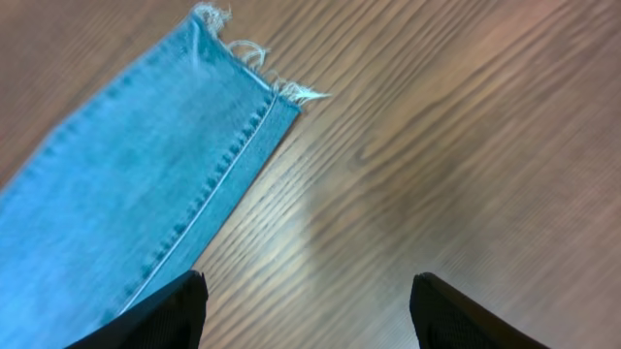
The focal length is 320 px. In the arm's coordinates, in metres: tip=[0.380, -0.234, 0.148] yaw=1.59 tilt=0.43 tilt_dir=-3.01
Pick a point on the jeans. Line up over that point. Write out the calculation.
Jeans: at (121, 197)
Going straight down, the gripper lands at: (318, 217)
Error right in the picture: about -0.163 m
Error up in the picture: about 0.013 m
Picture right, in the arm's axes = (cos(yaw), sin(yaw)) = (cos(1.59), sin(1.59)) = (-0.019, 1.000)
Picture up, in the arm's axes = (-sin(yaw), cos(yaw)) = (-1.000, -0.019)
Move = error right * picture right + error up * picture up = -0.163 * (-0.019, 1.000) + 0.013 * (-1.000, -0.019) = (-0.010, -0.163) m
Target = tip + move = (0.380, -0.234) + (-0.010, -0.163) = (0.370, -0.397) m
Distance to move = sqrt((-0.010)^2 + (-0.163)^2) = 0.163 m
Already lined up (within 0.02 m)? 0.163 >= 0.02, so no
